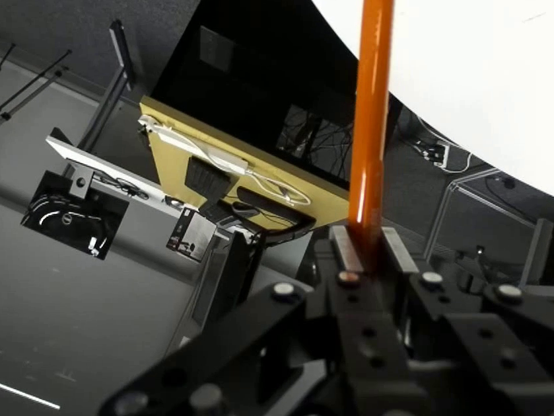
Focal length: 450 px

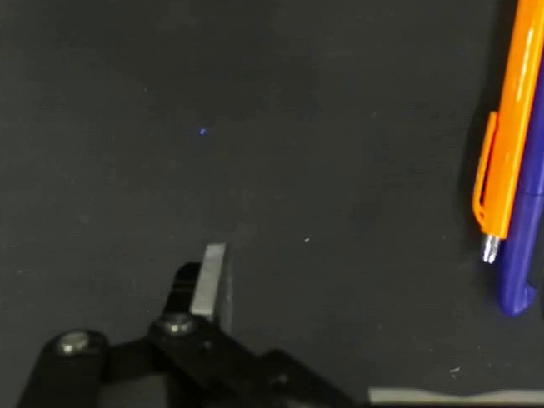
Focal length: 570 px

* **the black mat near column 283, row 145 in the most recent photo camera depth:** 0.21 m.
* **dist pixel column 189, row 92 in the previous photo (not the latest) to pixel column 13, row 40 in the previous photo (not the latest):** 2.65 m.
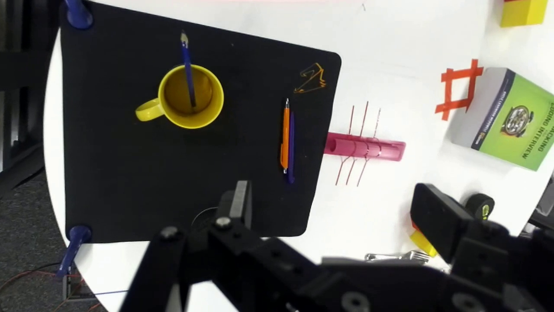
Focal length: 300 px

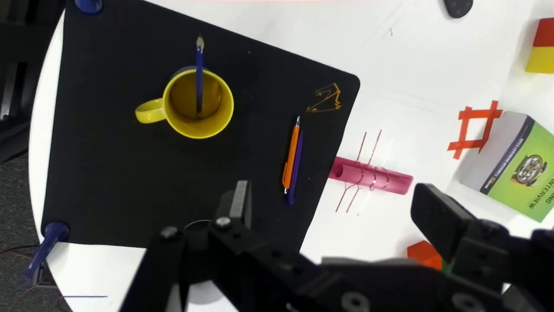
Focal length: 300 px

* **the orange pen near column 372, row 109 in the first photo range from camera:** 0.15 m.
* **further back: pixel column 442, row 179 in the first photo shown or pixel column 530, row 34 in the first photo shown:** Pixel column 442, row 179 in the first photo shown.
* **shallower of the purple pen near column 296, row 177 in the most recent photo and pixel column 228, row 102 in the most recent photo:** Pixel column 228, row 102 in the most recent photo.
